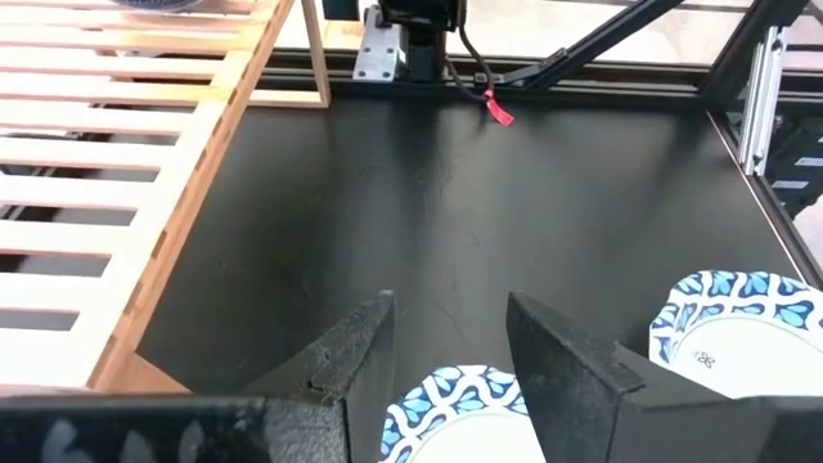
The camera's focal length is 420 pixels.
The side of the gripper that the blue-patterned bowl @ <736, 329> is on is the right.
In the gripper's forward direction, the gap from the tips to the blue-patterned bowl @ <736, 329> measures 19.2 cm.
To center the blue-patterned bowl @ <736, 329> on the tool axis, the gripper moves 25.0 cm right and 13.0 cm down.
